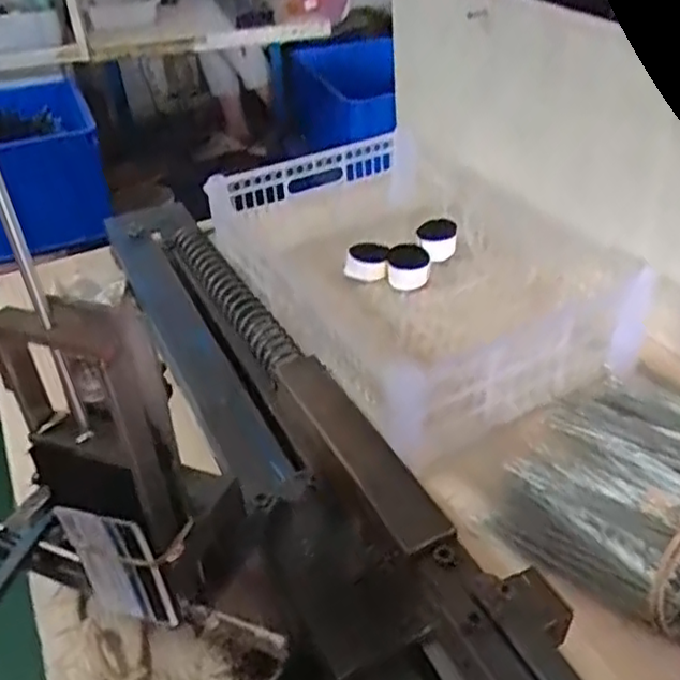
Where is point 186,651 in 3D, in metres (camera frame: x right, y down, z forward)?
(-0.103, 0.209, 0.474)

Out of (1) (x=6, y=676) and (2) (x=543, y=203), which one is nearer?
(2) (x=543, y=203)

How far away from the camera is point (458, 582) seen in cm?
32.6

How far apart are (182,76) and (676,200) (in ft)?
7.296

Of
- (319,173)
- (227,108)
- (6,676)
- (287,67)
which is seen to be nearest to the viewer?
(319,173)

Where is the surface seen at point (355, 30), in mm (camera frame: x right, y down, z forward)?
(41, -806, 1840)

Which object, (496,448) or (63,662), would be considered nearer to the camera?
(63,662)

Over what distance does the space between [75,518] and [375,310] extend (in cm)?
42.4

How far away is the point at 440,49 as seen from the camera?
0.788m

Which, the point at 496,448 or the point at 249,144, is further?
the point at 249,144

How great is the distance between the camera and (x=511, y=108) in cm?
73.1

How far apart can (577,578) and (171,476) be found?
0.294m

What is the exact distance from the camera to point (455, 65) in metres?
0.773

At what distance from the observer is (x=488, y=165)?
0.768 m

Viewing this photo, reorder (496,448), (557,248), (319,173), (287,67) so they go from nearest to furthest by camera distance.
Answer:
(496,448) → (557,248) → (319,173) → (287,67)

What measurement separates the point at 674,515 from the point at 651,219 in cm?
26.5

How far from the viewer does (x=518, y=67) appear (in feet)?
2.327

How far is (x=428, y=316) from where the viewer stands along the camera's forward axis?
2.397ft

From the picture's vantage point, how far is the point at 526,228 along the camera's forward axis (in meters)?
0.729

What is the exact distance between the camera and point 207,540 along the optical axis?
41.3cm

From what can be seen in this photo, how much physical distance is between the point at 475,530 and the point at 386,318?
261mm

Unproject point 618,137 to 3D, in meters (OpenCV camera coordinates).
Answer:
(0.254, -0.184, 0.644)

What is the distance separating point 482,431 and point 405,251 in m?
0.248
